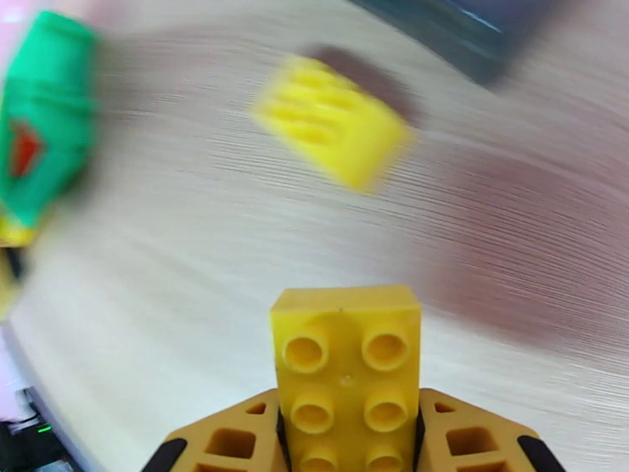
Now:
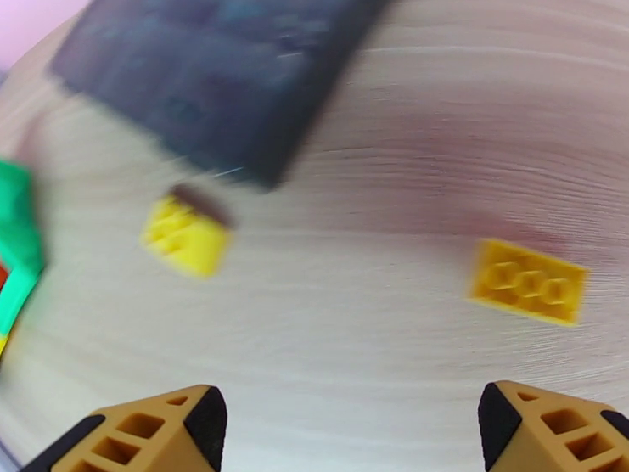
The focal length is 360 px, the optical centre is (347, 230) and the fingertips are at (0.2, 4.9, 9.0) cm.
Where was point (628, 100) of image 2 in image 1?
out of view
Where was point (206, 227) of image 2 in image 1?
[381, 117]
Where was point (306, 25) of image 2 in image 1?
out of view
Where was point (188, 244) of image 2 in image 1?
[340, 137]
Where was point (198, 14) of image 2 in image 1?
out of view
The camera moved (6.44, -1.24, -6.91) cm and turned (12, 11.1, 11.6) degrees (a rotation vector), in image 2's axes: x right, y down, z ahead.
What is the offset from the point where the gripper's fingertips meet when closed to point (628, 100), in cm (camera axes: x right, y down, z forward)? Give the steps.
In image 1: out of view, so can't triangulate
Depth by eye ≈ 18.0 cm
Right of the camera ≈ 20.5 cm
Down from the camera ≈ -9.4 cm
From the fingertips = (right, down, depth) - fingertips = (20.5, -9.4, 18.0) - (0.2, 4.9, 9.0) = (20.3, -14.3, 9.0) cm
Would the fingertips close on that exact spot? no
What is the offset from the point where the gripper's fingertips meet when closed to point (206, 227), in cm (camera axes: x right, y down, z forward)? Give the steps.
In image 1: (381, 117)
Lens distortion: too large to triangulate
Depth by eye ≈ 20.1 cm
Right of the camera ≈ -8.4 cm
Down from the camera ≈ -0.1 cm
From the fingertips = (right, down, depth) - fingertips = (-8.4, -0.1, 20.1) - (0.2, 4.9, 9.0) = (-8.6, -5.0, 11.1) cm
Would the fingertips close on that exact spot? no
